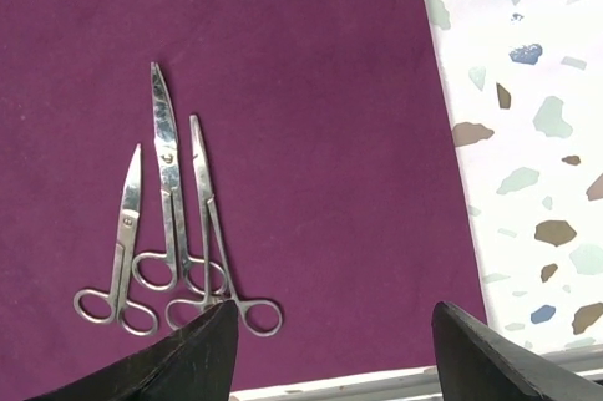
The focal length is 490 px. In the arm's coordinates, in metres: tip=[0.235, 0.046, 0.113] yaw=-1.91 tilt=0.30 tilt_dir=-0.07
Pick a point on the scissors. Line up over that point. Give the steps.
Scissors: at (117, 298)
Where the gripper would land: (354, 167)
Offset right in the picture: about -0.144 m
Offset up in the picture: about -0.092 m
Picture right, in the arm's axes = (cos(yaw), sin(yaw)) = (cos(-1.91), sin(-1.91)) = (-0.333, -0.943)
Picture up, in the arm's axes = (-sin(yaw), cos(yaw)) = (0.943, -0.333)
Move = offset right * picture right + offset up * picture up = -0.144 * (-0.333, -0.943) + (-0.092) * (0.943, -0.333) = (-0.039, 0.166) m
Goal = tip + move = (0.235, 0.046) + (-0.039, 0.166) = (0.196, 0.212) m
Length of the move = sqrt((-0.039)^2 + 0.166^2) = 0.171 m
Lined up to begin with (within 0.02 m)? 0.171 >= 0.02, so no
